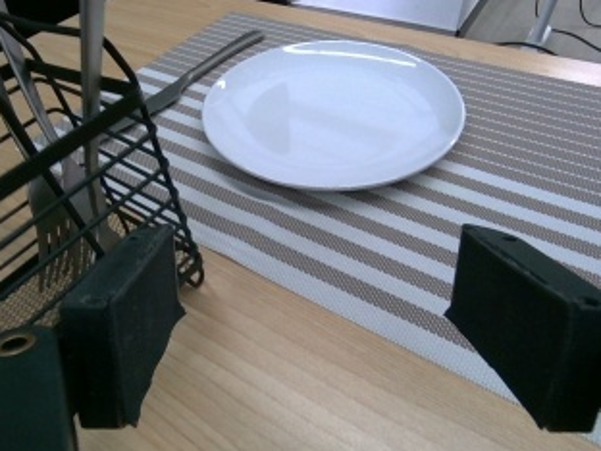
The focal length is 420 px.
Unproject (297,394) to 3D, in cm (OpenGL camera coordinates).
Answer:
(-0.2, -8.0, -19.7)

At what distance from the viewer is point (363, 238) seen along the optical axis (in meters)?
0.259

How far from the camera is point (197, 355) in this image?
211mm

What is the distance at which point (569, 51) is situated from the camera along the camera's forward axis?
163.3 cm

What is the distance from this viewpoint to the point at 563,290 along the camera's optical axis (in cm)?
7.2

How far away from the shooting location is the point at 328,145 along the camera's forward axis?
0.314 meters

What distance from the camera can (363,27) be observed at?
17.82 inches

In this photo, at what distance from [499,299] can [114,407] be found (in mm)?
74

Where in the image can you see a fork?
(54,207)

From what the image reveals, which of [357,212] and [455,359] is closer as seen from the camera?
[455,359]

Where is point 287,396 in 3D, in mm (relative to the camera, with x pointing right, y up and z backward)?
(-6, -80, -196)

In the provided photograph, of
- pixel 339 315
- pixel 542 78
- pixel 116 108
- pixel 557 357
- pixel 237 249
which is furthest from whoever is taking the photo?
pixel 542 78

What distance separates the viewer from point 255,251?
25.4cm

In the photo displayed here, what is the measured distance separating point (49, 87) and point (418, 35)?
1.233 ft

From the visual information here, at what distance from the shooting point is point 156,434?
0.609 feet

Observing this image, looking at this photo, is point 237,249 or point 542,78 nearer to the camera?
point 237,249

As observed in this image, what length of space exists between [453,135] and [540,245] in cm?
9.2

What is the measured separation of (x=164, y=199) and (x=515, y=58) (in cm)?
34.2
